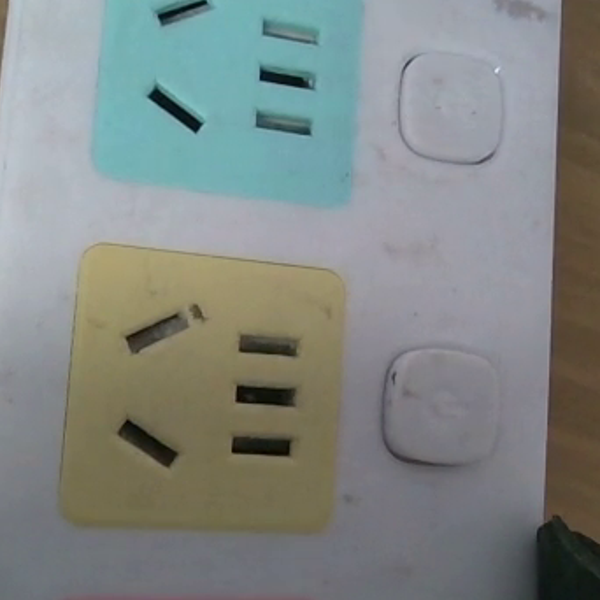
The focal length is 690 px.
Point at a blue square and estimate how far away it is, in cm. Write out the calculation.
Position in the image: (228, 67)
Endpoints: (102, 51), (358, 80)
Apparent span = sqrt((358 - 102)^2 + (80 - 51)^2) = 258 px
Physical span ≈ 3.4 cm
Depth = focal length * physical span / apparent span = 690 * 3.4 / 258 = 9.1 cm
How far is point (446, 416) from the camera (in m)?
0.09
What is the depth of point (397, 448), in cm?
8.8
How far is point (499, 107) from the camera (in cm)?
9.6
